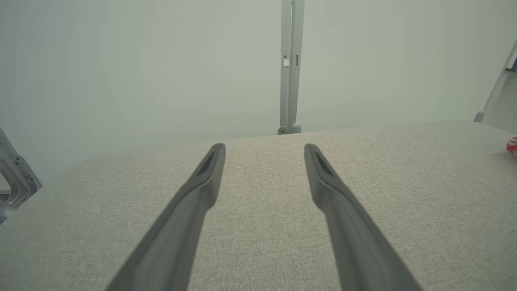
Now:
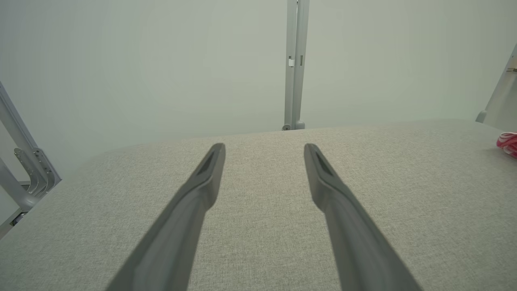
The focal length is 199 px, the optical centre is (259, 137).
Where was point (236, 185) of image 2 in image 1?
[227, 200]
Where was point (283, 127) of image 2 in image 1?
[279, 130]
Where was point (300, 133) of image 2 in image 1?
[297, 138]
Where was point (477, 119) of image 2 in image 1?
[475, 120]
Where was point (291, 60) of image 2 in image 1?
[286, 60]
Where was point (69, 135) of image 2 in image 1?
[51, 140]
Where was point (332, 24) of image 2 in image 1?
[328, 22]
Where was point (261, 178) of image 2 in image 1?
[254, 191]
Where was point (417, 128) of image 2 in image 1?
[421, 131]
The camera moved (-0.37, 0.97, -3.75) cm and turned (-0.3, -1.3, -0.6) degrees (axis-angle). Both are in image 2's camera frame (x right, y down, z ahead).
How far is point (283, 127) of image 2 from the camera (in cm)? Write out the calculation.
Same point in image 1: (279, 130)
Lens distortion: small
With the camera's turn undone = (279, 130) rotated by (0.3, 1.3, 0.6) degrees = (284, 129)
Disparity in y = 129 - 127 = 2 px, too small to triangulate
Depth by eye ≈ 82.7 cm
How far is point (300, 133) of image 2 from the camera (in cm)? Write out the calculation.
Same point in image 1: (297, 138)
Lens distortion: small
With the camera's turn undone = (297, 138) rotated by (0.3, 1.3, 0.6) degrees = (302, 137)
Disparity in y = 137 - 133 = 4 px, too small to triangulate
Depth by eye ≈ 48.2 cm
